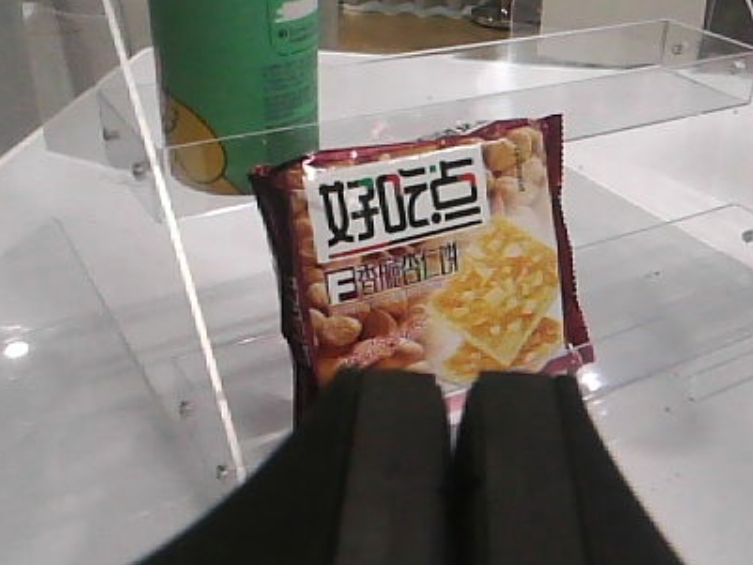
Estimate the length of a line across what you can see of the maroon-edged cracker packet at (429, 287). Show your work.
Real span ≈ 10.2 cm
Edge pixels: (405, 144), (446, 388)
Apparent span = √((446 - 405)² + (388 - 144)²) = 247 px
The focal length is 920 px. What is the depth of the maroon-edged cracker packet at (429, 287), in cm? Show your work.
Distance = focal length × real span / apparent span = 920 × 10.2 / 247 = 38.0 cm
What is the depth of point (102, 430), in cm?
39.8
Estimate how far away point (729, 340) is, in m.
0.485
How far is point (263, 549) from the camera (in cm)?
7.7
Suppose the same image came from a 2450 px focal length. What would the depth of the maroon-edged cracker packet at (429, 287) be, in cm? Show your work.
Distance = focal length × real span / apparent span = 2450 × 10.2 / 247 = 101.2 cm
